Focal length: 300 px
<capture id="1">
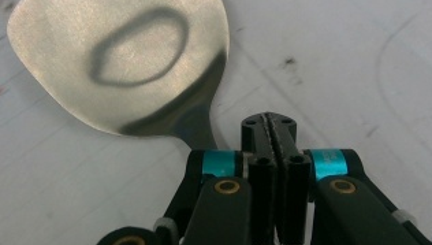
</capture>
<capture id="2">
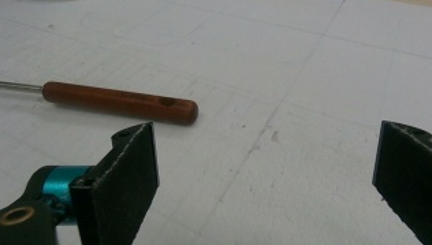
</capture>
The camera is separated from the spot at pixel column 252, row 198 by 0.18 m.
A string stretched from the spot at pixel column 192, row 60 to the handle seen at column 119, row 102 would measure 0.09 m.
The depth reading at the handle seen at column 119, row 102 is 0.23 m.
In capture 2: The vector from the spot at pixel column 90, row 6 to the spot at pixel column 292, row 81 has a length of 0.29 m.
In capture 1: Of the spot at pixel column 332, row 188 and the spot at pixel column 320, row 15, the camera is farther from the spot at pixel column 320, row 15.
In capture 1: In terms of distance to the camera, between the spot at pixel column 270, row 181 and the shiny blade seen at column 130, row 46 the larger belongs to the shiny blade seen at column 130, row 46.
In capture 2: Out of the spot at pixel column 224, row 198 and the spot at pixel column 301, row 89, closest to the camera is the spot at pixel column 224, row 198.
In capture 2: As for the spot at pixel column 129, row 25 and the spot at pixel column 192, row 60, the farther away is the spot at pixel column 129, row 25.
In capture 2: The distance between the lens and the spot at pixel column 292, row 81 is 0.26 m.
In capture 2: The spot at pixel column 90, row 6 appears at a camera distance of 0.40 m.
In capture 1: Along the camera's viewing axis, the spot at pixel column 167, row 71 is 0.13 m out.
